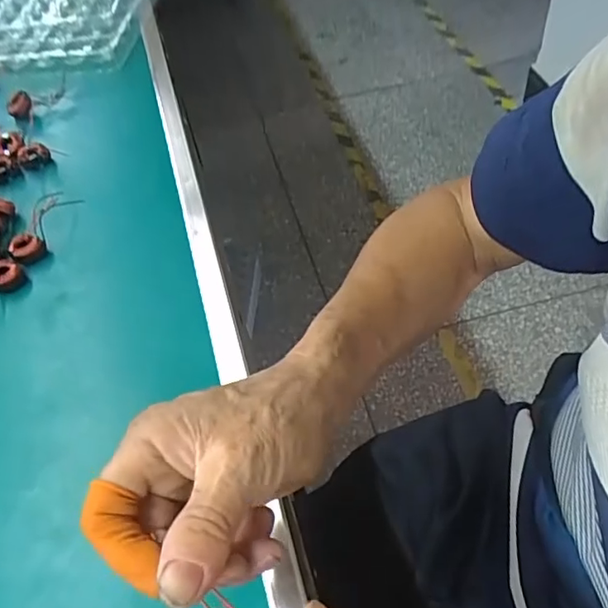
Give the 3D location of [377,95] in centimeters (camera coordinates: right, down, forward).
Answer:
(23.8, -64.5, 185.6)

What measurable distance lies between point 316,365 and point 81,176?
39.4 cm

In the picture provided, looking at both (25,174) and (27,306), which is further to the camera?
(25,174)

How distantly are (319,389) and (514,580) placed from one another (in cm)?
20.1

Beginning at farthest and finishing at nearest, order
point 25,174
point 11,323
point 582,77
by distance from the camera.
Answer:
point 25,174 → point 11,323 → point 582,77

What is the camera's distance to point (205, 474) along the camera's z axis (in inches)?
8.81

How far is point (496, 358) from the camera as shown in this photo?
3.926ft

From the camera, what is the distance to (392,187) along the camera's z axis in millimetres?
1581

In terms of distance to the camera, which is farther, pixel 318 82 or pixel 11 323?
pixel 318 82

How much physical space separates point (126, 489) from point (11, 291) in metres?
0.291

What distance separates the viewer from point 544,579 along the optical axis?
0.329 metres

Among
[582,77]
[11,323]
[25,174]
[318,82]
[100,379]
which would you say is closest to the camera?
[582,77]

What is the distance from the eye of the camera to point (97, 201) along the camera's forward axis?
0.540 meters

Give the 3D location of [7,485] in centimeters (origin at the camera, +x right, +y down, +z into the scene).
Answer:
(-18.4, 11.5, 35.5)

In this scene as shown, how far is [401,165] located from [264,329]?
2.227 feet

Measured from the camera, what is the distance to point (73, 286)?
459 millimetres

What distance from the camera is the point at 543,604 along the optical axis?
1.065ft

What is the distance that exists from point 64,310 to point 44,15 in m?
0.439

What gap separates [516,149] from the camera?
32.1 cm

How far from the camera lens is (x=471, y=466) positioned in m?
0.407

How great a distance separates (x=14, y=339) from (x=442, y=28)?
2.126m

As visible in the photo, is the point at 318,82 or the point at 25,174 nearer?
the point at 25,174

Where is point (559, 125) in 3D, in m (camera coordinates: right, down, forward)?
(0.130, -0.089, 0.290)
